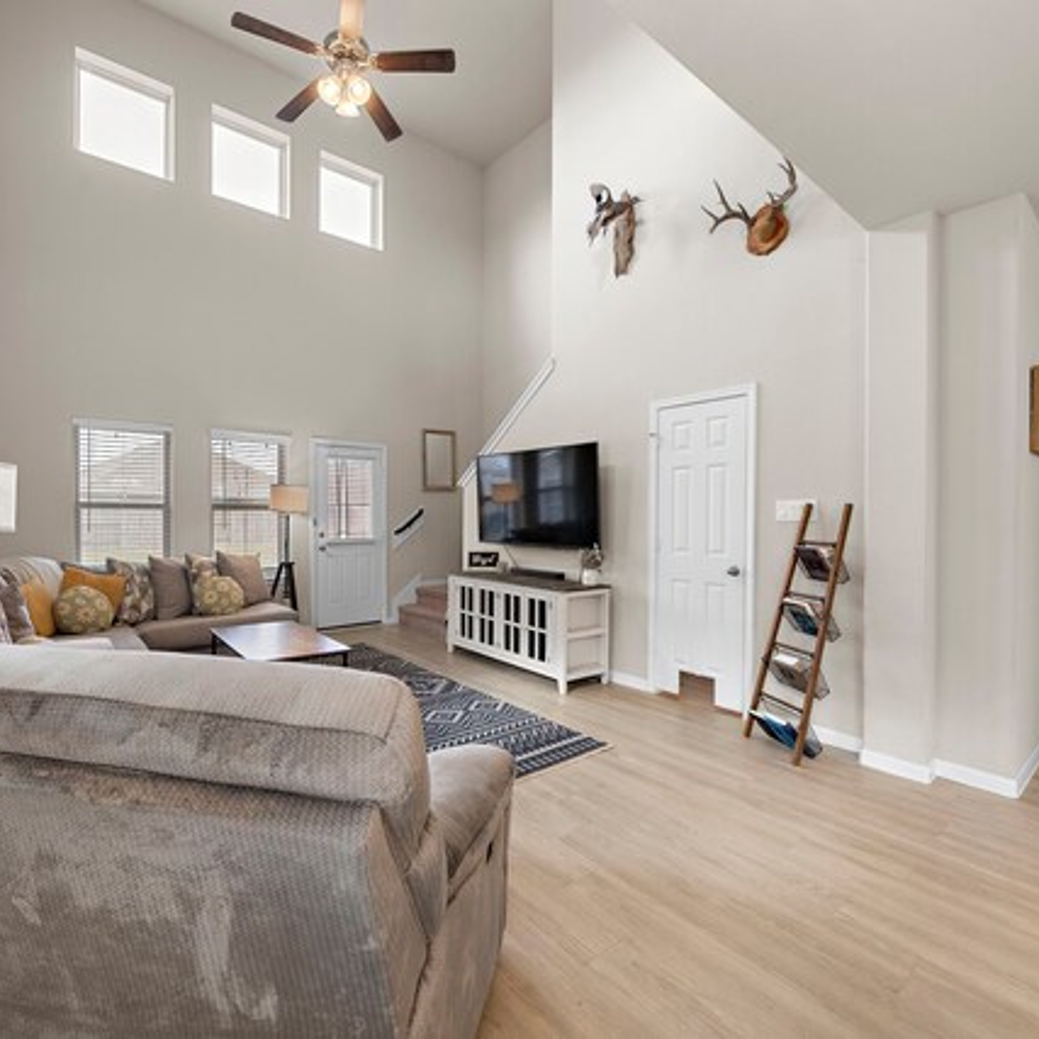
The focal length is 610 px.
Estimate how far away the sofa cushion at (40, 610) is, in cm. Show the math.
Opposite edges: (33, 581), (49, 637)
True size ~ 38.0 cm
Size in the image = sqrt((49 - 33)**2 + (637 - 581)**2) = 58 px
Distance = focal length * true size / size in the image = 610 * 38.0 / 58 = 399.7 cm
